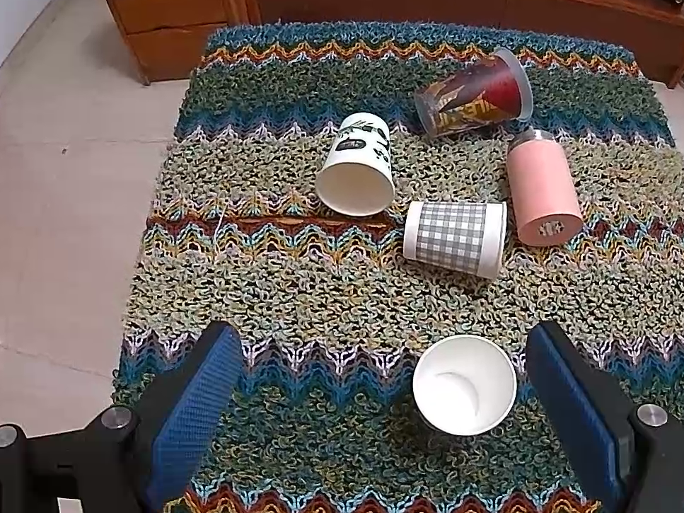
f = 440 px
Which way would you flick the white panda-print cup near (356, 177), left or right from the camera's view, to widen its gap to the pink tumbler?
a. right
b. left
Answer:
b
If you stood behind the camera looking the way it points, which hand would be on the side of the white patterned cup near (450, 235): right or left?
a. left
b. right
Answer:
b
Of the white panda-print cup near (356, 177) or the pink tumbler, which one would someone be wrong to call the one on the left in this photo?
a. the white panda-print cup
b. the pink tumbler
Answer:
b
